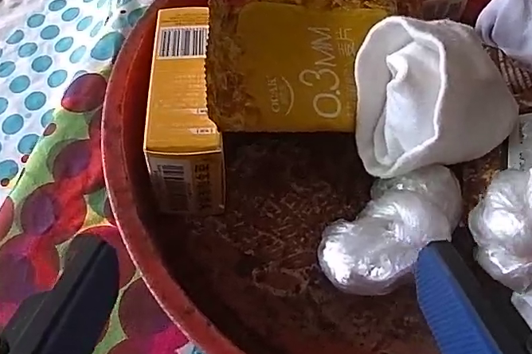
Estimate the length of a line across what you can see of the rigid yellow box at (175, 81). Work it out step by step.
True size ≈ 9.8 cm
Endpoints: (168, 9), (190, 215)
Size in the image = √((190 - 168)² + (215 - 9)²) = 207 px
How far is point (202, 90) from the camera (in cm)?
20.0
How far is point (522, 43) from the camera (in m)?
0.267
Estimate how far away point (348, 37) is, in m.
0.222
